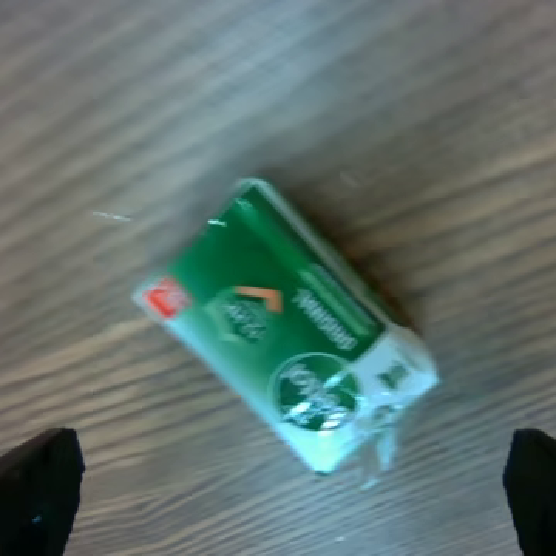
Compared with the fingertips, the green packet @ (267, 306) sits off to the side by 0.006 meters to the left.
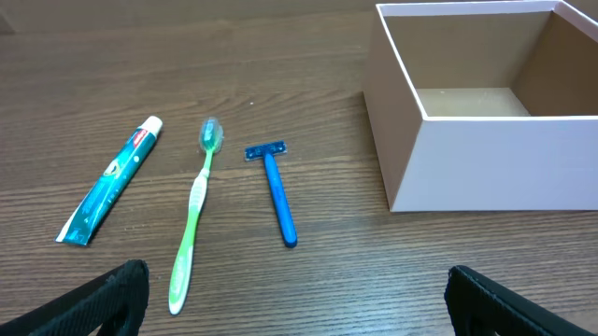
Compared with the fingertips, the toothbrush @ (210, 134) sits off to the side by 0.091 meters to the left.
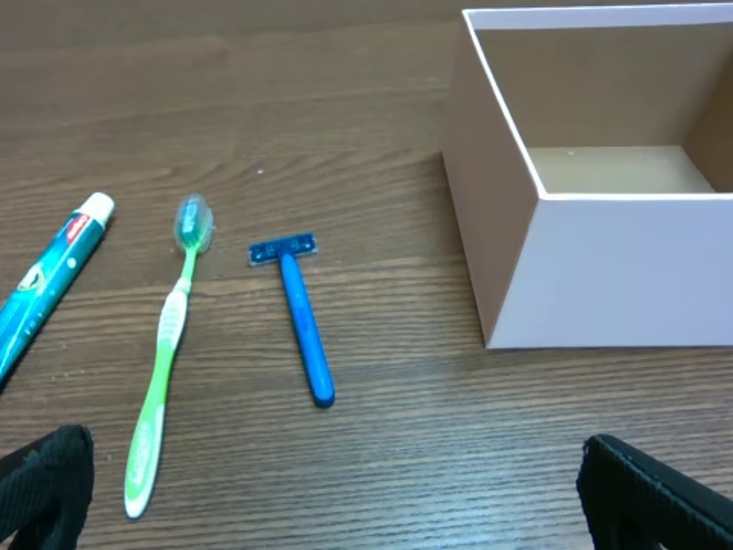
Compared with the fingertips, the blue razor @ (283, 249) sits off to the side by 0.037 meters to the left.
